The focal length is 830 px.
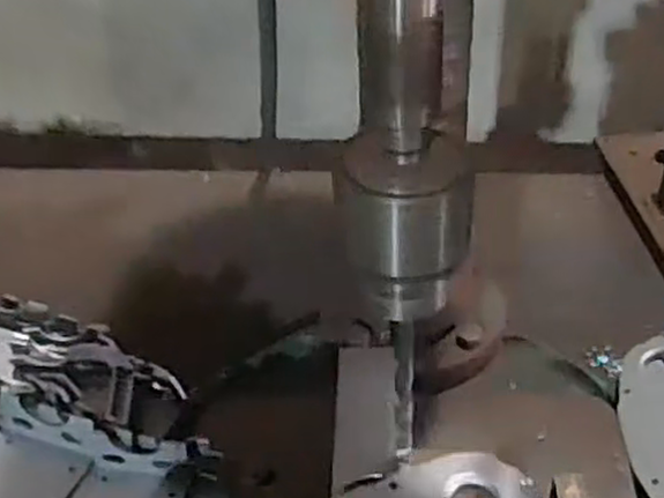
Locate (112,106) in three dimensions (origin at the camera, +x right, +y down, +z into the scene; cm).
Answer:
(-33.2, -21.5, 140.0)

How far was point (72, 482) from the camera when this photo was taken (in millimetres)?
537

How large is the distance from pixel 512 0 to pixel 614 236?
56.3cm

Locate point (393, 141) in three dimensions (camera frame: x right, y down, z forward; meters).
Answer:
(0.023, -0.037, 0.300)

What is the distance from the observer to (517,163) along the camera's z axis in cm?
140.0

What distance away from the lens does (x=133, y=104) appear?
1.402 meters

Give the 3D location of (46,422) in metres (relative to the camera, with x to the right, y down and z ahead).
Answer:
(-0.176, 0.111, 0.546)

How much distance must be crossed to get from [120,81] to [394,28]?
1.173m

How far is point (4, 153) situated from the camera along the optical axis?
1480 millimetres

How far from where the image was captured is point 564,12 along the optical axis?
1.259m

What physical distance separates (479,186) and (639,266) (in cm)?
20.8

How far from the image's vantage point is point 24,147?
148.5cm

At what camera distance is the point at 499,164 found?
4.616 feet

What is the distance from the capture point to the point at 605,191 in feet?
2.907

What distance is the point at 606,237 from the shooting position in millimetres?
847

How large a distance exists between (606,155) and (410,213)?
2.412ft

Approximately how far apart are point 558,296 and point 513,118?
61.4 cm
